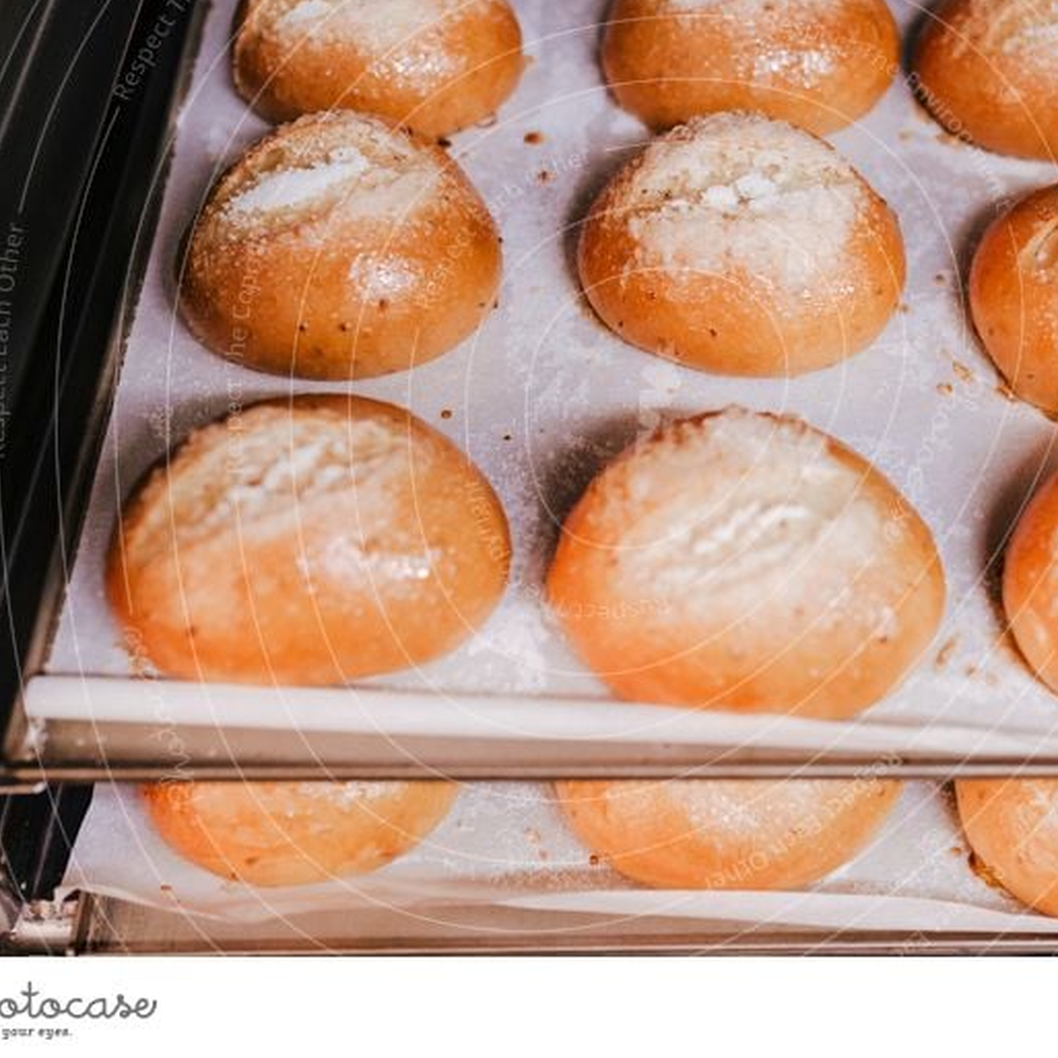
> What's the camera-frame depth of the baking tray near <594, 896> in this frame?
56.1 centimeters, roughly.
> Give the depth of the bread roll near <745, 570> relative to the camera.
50.2 centimeters, roughly.
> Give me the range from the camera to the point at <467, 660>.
About 51.0 centimeters.
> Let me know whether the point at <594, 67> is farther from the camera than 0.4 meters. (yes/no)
Yes.
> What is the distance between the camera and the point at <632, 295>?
That's 57.6 centimeters.
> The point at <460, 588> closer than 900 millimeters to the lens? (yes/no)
Yes.
